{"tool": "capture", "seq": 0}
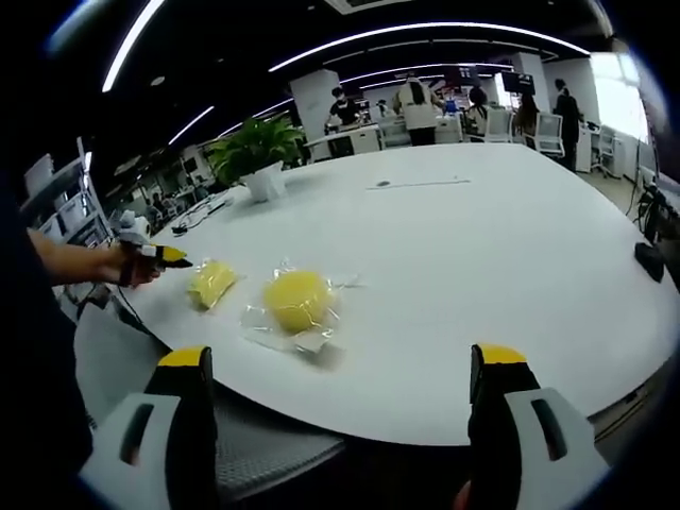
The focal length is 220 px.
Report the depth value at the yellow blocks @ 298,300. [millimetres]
252 millimetres
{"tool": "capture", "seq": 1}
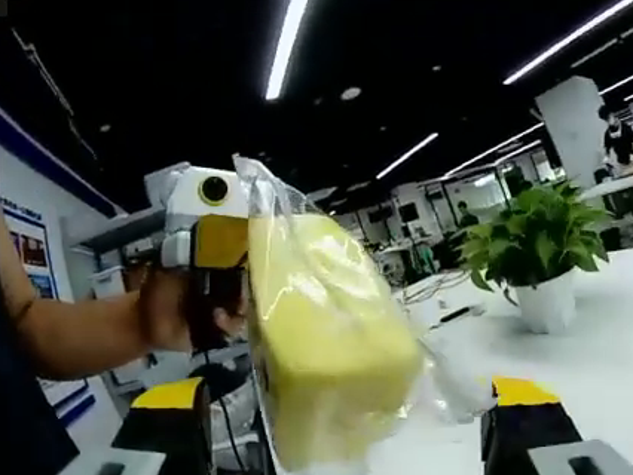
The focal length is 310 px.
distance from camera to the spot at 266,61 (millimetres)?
2431 millimetres
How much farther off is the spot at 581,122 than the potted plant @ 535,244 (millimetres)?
2780 millimetres
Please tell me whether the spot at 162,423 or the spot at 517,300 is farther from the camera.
The spot at 517,300
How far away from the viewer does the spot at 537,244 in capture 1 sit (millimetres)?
462 millimetres
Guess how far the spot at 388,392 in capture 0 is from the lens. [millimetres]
170 millimetres
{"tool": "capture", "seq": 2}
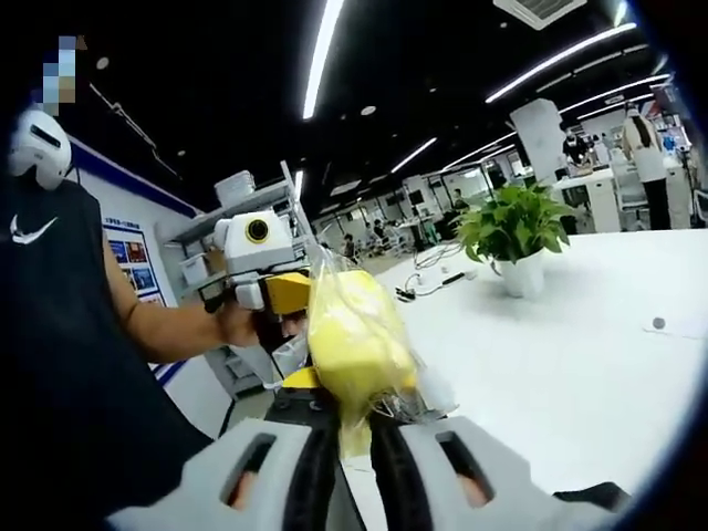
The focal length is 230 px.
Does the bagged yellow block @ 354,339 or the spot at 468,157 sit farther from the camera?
The spot at 468,157
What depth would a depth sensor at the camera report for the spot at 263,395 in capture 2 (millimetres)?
2025 millimetres
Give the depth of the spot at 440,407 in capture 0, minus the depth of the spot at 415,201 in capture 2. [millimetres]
-5211 millimetres
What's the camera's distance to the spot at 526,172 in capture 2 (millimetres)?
3934 millimetres
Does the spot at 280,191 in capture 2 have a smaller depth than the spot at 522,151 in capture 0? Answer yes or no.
No
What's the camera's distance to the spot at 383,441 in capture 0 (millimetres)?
132 millimetres
